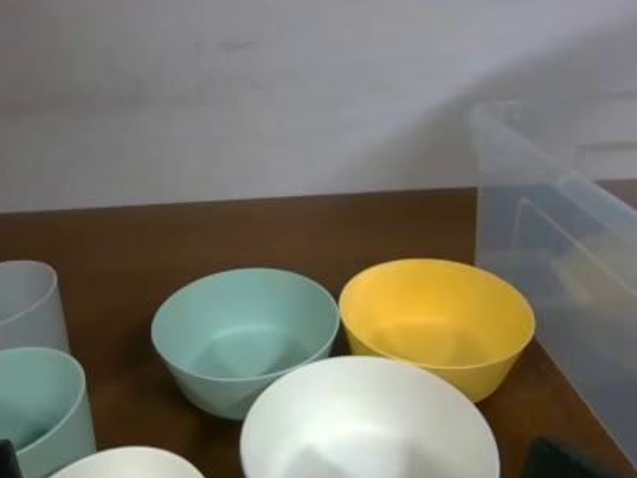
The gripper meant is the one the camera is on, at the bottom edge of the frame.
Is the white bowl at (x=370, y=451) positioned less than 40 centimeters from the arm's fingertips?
Yes
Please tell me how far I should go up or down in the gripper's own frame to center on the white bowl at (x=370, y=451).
In gripper coordinates, the vertical correction needed to align with the white bowl at (x=370, y=451) is 136 millimeters down.
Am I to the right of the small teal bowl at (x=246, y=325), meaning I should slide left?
Yes
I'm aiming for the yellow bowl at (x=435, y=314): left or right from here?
Right for the yellow bowl at (x=435, y=314).
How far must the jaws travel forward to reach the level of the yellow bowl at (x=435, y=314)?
Looks like 268 millimeters.
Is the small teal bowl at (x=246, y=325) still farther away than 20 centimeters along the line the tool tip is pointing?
Yes
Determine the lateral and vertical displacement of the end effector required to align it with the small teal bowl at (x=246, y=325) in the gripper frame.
It's 24 millimeters to the left and 131 millimeters down.
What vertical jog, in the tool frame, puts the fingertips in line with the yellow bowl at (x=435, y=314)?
For the arm to point straight at the yellow bowl at (x=435, y=314), its up/down shift in the end effector's frame is 122 millimeters down.
